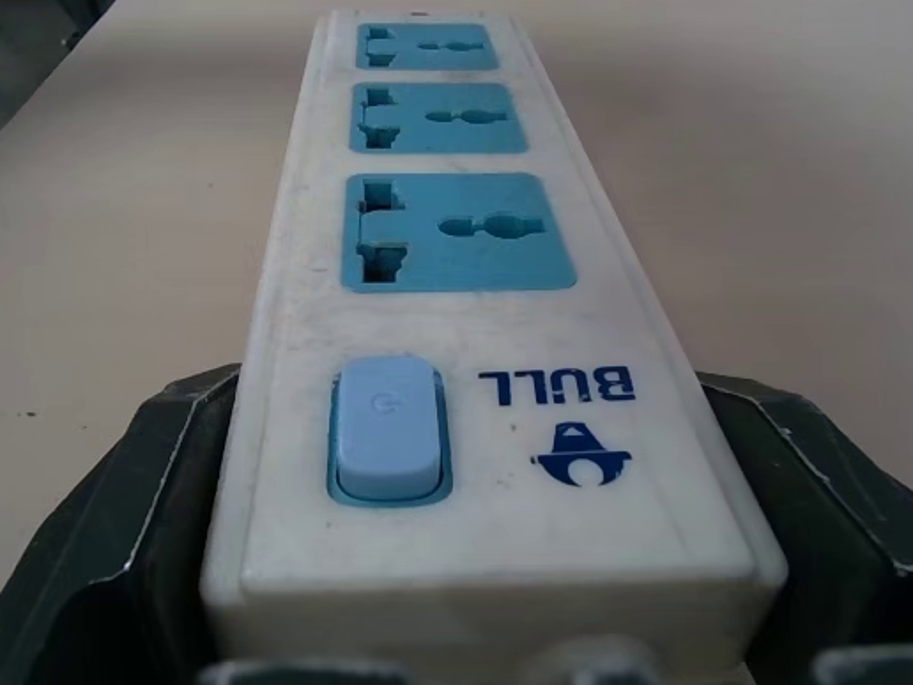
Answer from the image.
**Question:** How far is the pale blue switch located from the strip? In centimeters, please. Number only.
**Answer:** 2.3

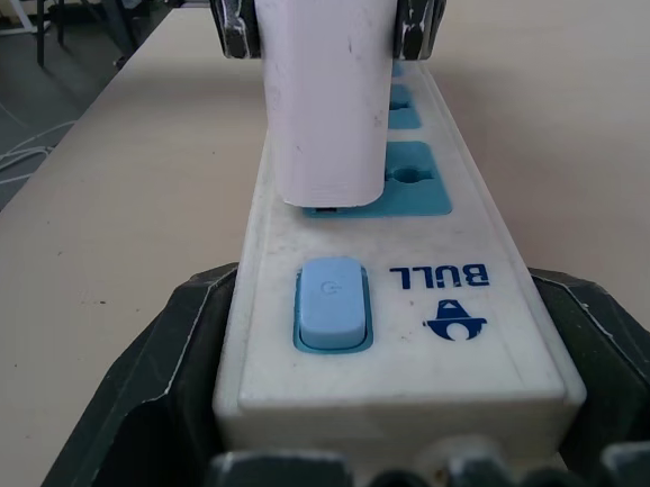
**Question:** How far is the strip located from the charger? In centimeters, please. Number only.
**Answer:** 3.8

